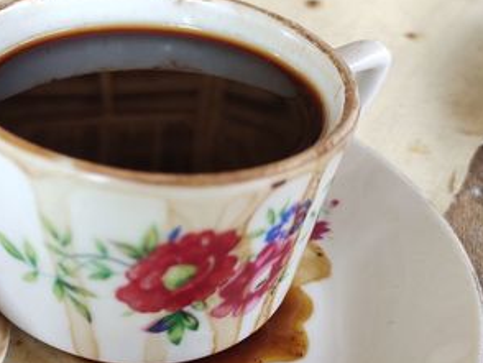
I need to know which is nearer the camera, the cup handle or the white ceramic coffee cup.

The white ceramic coffee cup.

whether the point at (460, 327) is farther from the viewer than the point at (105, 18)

No.

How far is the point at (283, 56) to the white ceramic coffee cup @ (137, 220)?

About 3.0 in.

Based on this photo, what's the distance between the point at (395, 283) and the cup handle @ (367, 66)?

About 1.9 in.

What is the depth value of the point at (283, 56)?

About 10.8 in.

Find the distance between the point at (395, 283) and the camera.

About 10.3 in.

